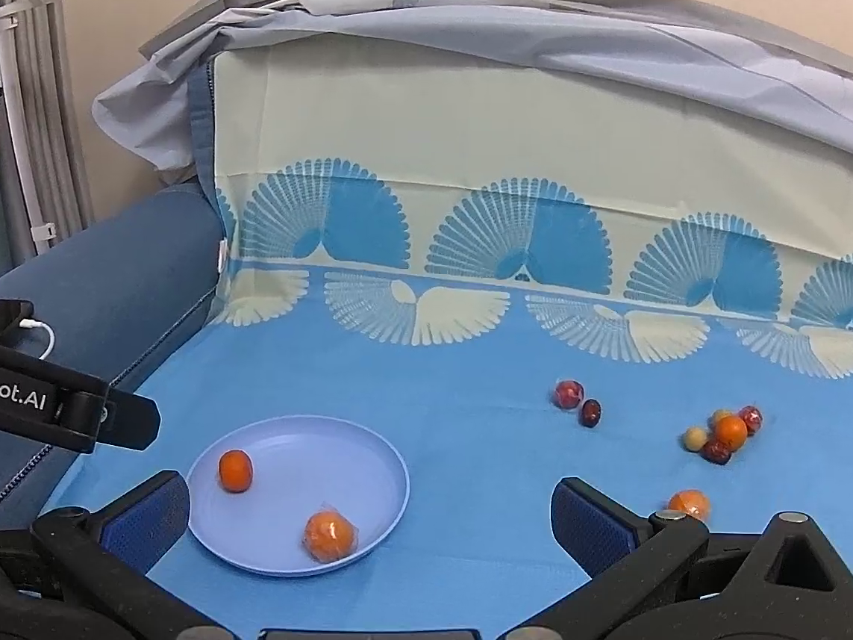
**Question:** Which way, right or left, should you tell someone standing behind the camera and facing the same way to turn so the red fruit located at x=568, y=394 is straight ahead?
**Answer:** Right

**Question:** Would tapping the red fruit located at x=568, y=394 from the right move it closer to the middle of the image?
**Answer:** Yes

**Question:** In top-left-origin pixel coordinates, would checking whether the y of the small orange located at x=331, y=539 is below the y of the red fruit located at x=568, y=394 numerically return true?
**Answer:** No

